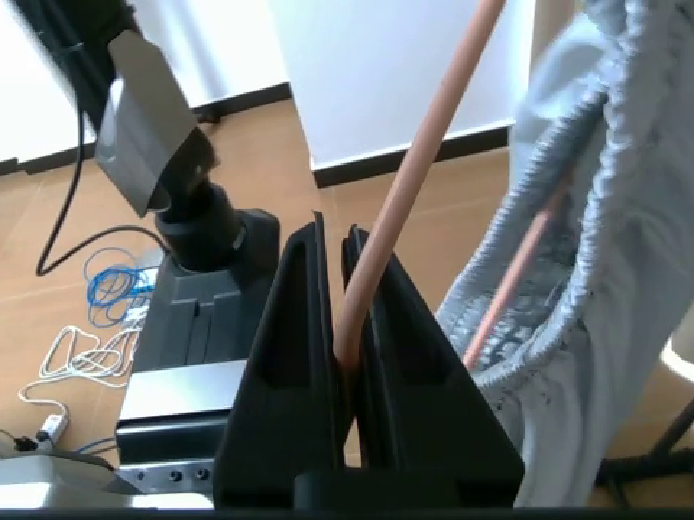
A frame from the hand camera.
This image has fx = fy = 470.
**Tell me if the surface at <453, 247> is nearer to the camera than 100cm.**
No.

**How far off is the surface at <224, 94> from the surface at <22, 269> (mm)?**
Around 1274mm.

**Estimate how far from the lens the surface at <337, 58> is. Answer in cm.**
I'd say 150.5cm.

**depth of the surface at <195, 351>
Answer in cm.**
44.7cm.

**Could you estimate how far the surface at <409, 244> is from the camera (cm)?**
Its depth is about 161.4cm.

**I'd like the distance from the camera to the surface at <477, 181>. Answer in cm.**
Its depth is about 175.1cm.

